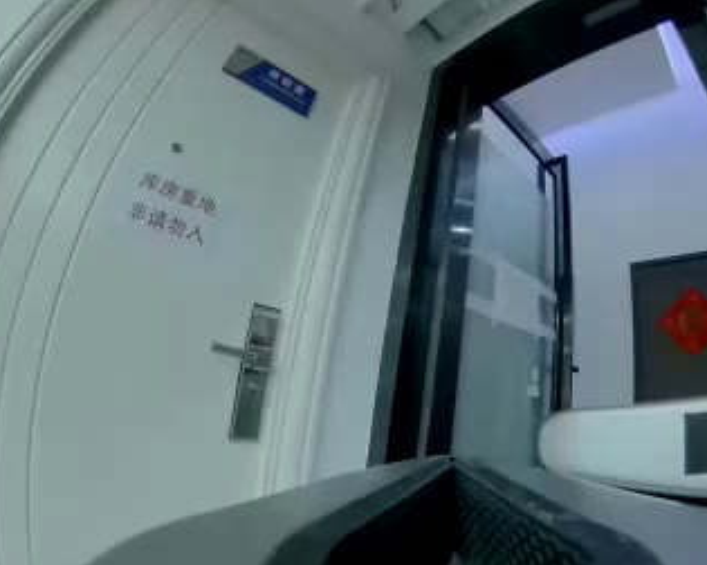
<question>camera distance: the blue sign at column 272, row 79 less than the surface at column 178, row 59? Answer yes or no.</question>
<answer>No.</answer>
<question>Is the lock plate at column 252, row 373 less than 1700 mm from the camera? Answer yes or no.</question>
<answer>Yes.</answer>
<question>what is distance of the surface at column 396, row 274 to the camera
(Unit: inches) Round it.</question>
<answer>It's 40 in away.</answer>
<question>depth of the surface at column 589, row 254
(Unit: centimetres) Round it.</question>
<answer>About 286 cm.</answer>
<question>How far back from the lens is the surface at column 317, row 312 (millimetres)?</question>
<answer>Approximately 851 mm.</answer>
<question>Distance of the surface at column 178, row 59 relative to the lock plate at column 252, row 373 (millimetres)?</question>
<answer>Somewhere around 776 mm.</answer>
